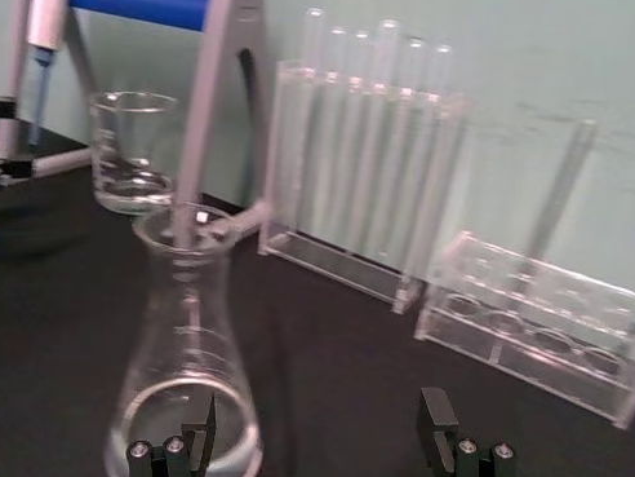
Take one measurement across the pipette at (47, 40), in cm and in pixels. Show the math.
Actual size ≈ 3.0 cm
Edges: (27, 38), (59, 42)
Size in the image = √((59 − 27)² + (42 − 38)²) = 32 px
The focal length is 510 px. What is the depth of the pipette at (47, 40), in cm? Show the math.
Depth = focal length × actual size ÷ size in the image = 510 × 3.0 ÷ 32 = 47.8 cm
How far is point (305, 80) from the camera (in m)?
0.440
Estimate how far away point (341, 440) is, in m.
0.319
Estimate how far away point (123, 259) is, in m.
0.477
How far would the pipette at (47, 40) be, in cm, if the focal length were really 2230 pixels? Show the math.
Depth = focal length × actual size ÷ size in the image = 2230 × 3.0 ÷ 32 = 209.1 cm
